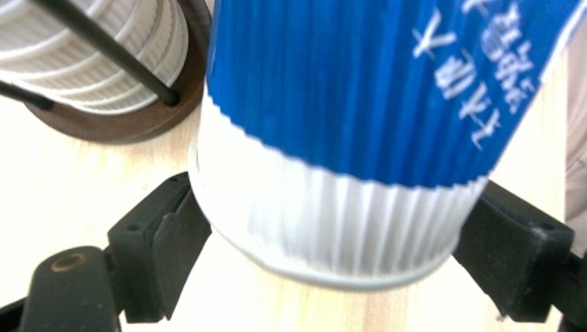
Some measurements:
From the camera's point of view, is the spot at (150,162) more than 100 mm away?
Yes
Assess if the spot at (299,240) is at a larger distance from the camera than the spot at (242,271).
No
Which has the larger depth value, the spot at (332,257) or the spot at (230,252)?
The spot at (230,252)
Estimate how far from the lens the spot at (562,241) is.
54 mm
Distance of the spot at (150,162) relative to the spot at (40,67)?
69 mm
